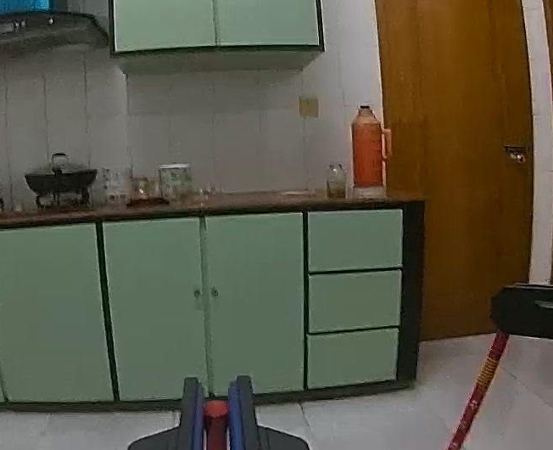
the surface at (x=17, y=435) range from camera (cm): 161.9
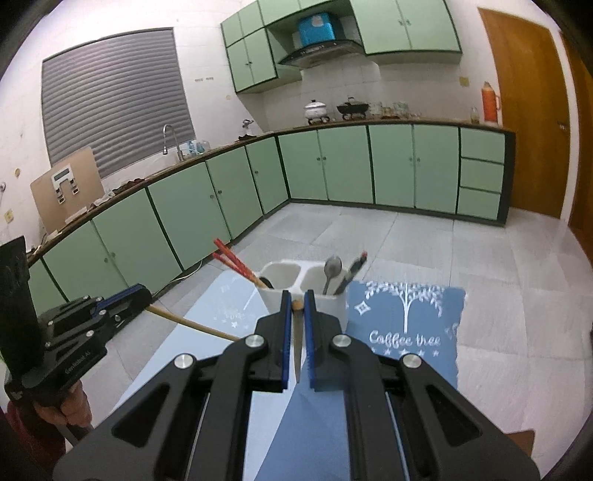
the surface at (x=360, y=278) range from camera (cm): 124.5
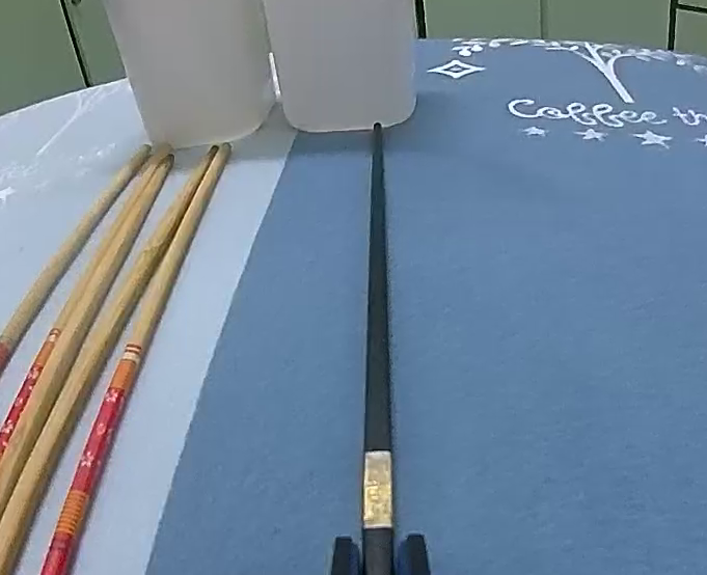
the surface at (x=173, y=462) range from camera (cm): 15.1
